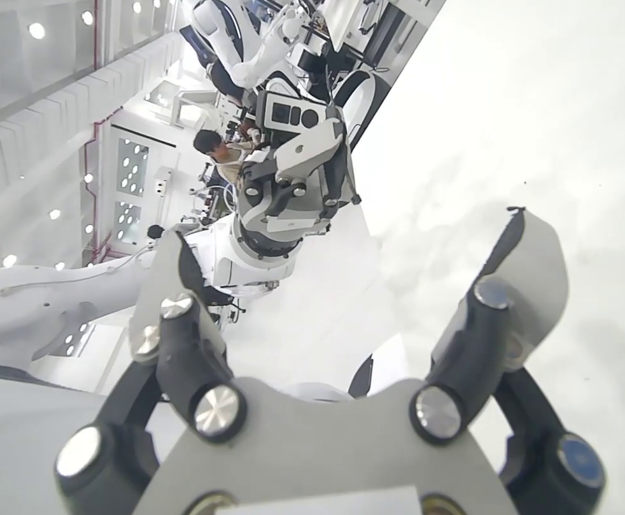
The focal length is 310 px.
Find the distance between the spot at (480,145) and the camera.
Roughly 0.263 m from the viewpoint.

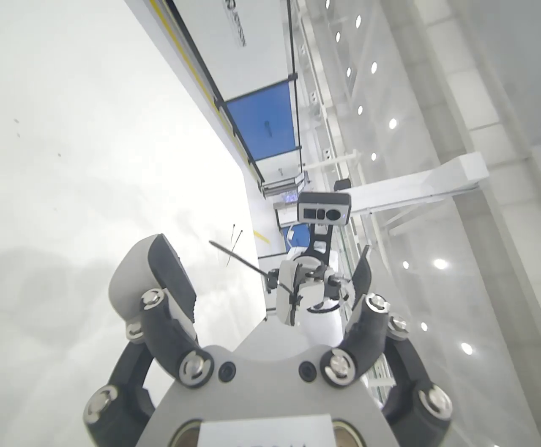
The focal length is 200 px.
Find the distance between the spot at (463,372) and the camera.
Roughly 2.737 m from the viewpoint.

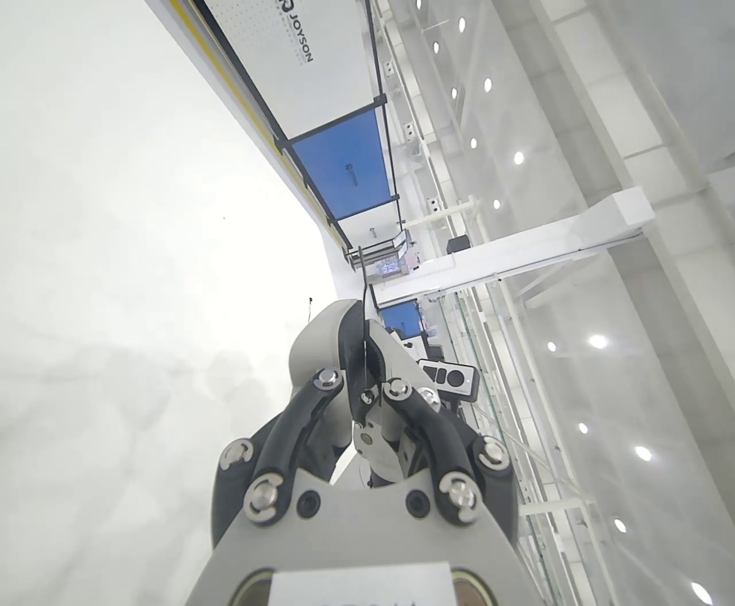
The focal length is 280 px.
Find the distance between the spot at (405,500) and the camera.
Roughly 0.063 m from the viewpoint.

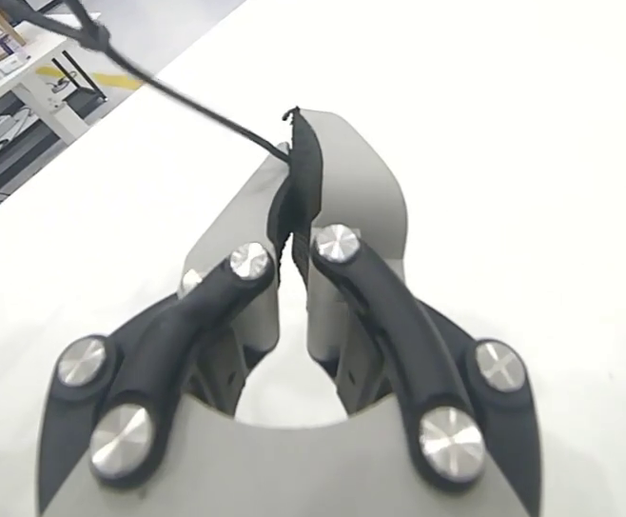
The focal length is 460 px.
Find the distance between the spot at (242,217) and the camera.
Roughly 0.099 m from the viewpoint.

